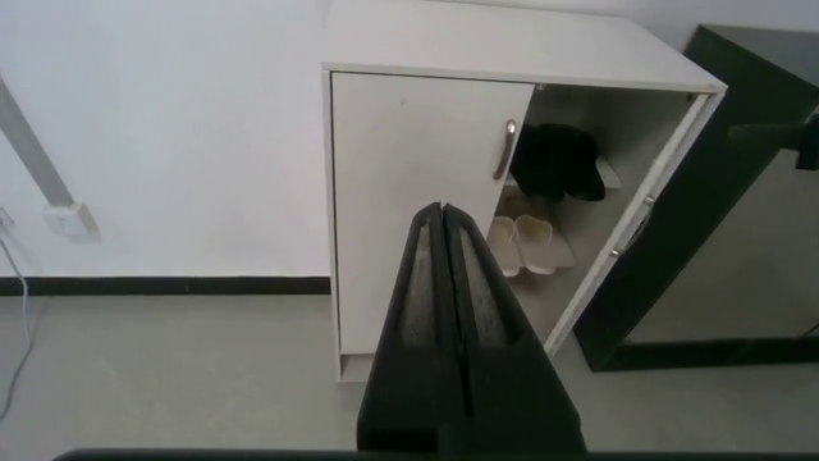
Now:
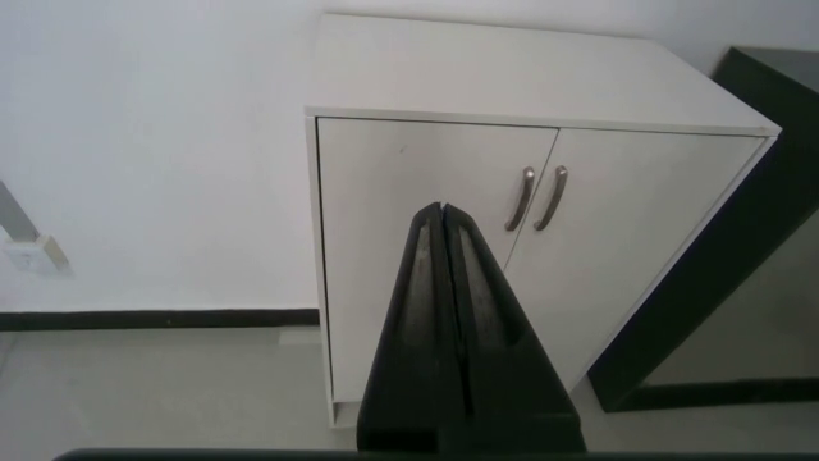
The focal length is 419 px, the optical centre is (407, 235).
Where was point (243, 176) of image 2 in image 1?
[260, 145]
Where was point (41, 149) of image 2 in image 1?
[81, 119]
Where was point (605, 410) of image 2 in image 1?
[592, 369]
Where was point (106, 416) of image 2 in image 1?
[133, 370]
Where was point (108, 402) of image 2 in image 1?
[134, 358]
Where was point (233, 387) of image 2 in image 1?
[248, 346]
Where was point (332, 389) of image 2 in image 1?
[340, 339]
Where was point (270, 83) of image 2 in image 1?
[286, 58]
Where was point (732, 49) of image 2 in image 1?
[700, 26]
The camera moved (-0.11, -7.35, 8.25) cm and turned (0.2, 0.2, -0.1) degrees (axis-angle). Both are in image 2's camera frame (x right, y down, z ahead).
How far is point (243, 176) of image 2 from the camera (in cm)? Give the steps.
In image 1: (260, 145)
Lens distortion: small
With the camera's turn undone = (260, 145) rotated by (-0.2, -0.2, 0.1) degrees = (259, 146)
Disparity in y = 146 − 176 = -30 px
Pixels from centre = 146 − 235 = -89 px
Depth = (focal length × move down − pixels from centre × move ahead) / disparity = (419 × (-7.35) − (-89) × 8.25) / (-30) = (-3079.65 − (-734.25)) / (-30) = -2345.4 / (-30) = 78.2 cm
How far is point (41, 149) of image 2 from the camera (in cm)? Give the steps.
In image 1: (81, 119)
Lens distortion: small
With the camera's turn undone = (81, 119) rotated by (-0.2, -0.2, 0.1) degrees = (79, 120)
Disparity in x = 79 − 41 = 38 px
Pixels from centre = 79 − 407 = -328 px
Depth = (focal length × move right − pixels from centre × move ahead) / disparity = (419 × (-0.11) − (-328) × 8.25) / 38 = (-46.09 − (-2706)) / 38 = 2659.91 / 38 = 70.0 cm
